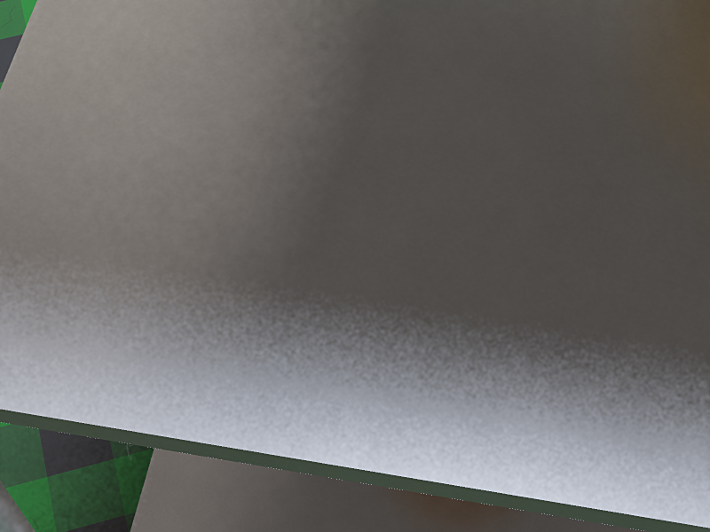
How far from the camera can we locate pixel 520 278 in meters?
0.226

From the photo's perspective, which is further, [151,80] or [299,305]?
[151,80]

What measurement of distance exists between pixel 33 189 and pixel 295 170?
0.156 feet

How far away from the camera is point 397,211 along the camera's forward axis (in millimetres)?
234

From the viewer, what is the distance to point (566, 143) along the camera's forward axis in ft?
0.788

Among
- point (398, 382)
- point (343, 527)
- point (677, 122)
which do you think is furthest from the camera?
point (343, 527)

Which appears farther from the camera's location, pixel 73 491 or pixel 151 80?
pixel 73 491

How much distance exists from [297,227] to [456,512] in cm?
18.4

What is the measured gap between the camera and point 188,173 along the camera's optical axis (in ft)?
0.785

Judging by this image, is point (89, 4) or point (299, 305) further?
point (89, 4)

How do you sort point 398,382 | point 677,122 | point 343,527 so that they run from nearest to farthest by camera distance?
point 398,382
point 677,122
point 343,527

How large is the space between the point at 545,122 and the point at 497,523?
0.591 feet

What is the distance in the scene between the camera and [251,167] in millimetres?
240

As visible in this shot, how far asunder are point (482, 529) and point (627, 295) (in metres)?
0.182

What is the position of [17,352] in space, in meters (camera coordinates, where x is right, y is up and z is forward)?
(-0.057, -0.015, 0.221)

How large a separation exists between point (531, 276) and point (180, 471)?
204 mm

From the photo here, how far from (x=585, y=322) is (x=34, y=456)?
0.241 metres

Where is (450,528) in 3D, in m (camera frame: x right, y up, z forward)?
(0.028, -0.078, 0.390)

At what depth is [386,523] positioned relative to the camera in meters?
0.391

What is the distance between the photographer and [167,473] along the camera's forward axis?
401 mm

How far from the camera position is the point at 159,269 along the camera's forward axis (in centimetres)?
22.9

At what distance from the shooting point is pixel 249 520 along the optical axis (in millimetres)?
393

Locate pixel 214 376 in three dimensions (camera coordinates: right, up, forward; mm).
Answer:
(-23, -18, 218)
